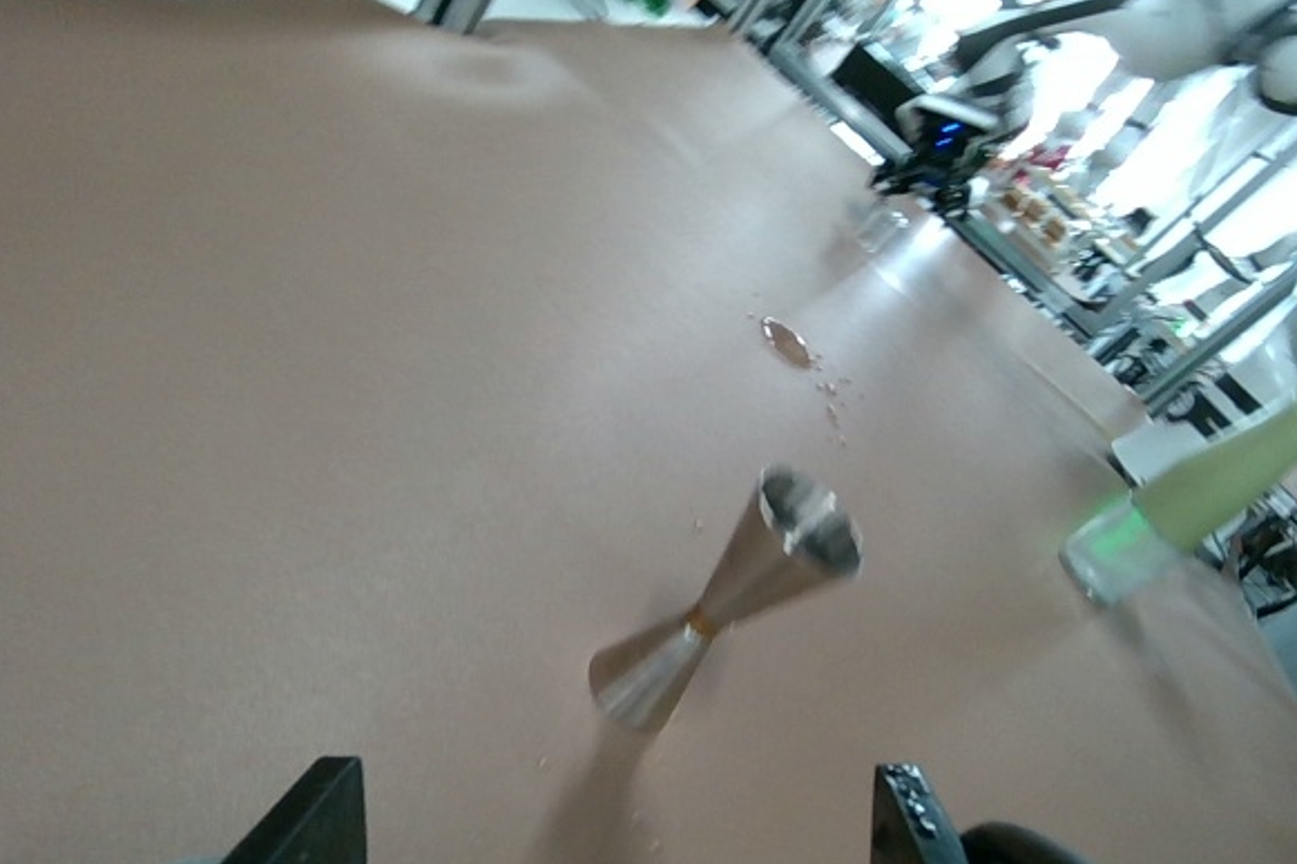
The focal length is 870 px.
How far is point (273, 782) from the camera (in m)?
0.255
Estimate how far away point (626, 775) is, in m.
0.337
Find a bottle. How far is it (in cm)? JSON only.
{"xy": [1146, 532], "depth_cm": 77.8}
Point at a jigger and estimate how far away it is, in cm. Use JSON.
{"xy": [793, 543], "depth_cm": 28.8}
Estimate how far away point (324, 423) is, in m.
0.363
